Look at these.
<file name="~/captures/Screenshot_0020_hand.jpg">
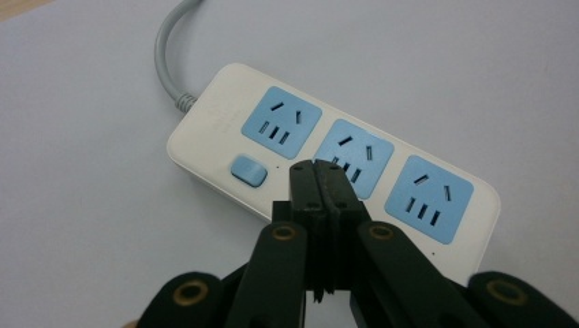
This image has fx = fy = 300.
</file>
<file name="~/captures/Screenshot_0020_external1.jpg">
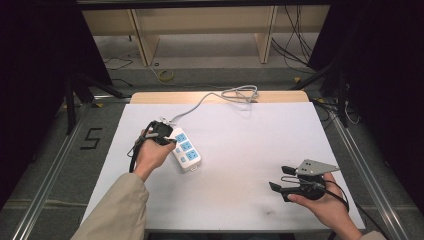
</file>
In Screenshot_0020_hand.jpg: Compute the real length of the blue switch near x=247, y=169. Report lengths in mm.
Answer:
18 mm.
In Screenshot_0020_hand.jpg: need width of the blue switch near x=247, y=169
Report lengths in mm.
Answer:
13 mm.
